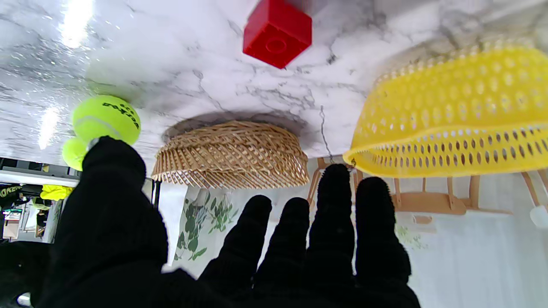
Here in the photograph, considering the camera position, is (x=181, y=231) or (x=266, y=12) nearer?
(x=266, y=12)

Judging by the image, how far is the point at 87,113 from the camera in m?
0.239

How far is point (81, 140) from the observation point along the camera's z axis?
0.253m

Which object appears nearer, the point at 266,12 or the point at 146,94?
the point at 266,12

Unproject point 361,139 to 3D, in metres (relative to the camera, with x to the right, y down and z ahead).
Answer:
(0.073, -0.019, 0.185)

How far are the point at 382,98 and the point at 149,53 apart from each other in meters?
0.193

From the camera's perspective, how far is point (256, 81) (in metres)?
0.224

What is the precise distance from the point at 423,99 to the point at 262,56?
115 millimetres

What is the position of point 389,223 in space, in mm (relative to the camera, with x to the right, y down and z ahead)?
(55, 27, 106)

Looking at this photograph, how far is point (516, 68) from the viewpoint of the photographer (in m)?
0.140

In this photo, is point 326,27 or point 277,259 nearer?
point 277,259

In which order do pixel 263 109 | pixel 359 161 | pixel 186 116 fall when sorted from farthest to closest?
pixel 186 116
pixel 263 109
pixel 359 161

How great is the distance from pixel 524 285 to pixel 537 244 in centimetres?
9.6

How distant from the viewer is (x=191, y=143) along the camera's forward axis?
1.035ft

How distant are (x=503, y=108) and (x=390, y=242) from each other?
0.356 ft

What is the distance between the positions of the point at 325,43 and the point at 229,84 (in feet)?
0.334

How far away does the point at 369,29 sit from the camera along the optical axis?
15.4cm

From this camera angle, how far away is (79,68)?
0.214 m

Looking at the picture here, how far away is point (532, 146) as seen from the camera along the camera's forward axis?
0.692 ft

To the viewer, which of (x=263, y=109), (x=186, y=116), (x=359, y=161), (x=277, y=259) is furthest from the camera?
(x=186, y=116)

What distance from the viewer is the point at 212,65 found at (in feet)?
0.662

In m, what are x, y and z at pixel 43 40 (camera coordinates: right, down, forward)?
(-0.174, -0.095, 0.177)

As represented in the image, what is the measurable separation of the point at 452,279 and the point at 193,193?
1.033 metres
